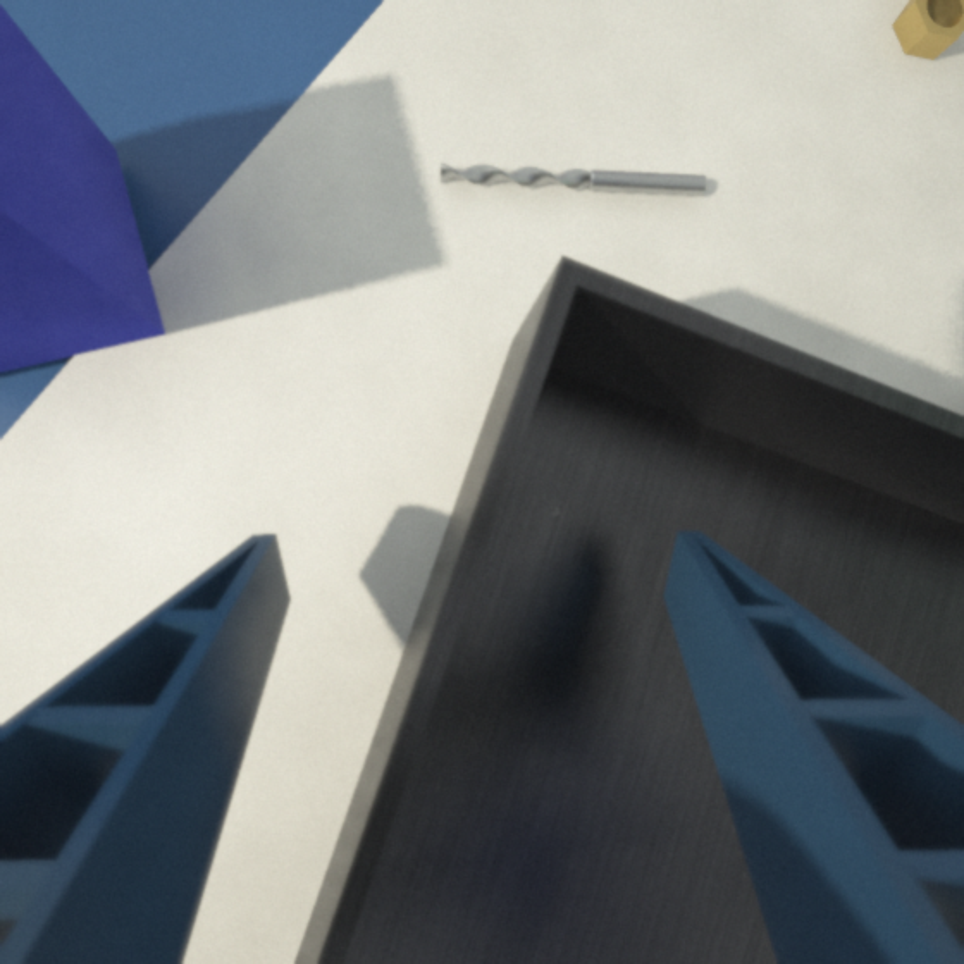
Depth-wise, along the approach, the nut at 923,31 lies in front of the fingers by 8.9 cm.
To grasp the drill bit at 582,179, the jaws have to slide right.
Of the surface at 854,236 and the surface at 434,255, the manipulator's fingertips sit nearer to the surface at 434,255.
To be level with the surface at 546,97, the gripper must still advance 7.6 cm.
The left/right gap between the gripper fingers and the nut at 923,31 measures 10.1 cm right.
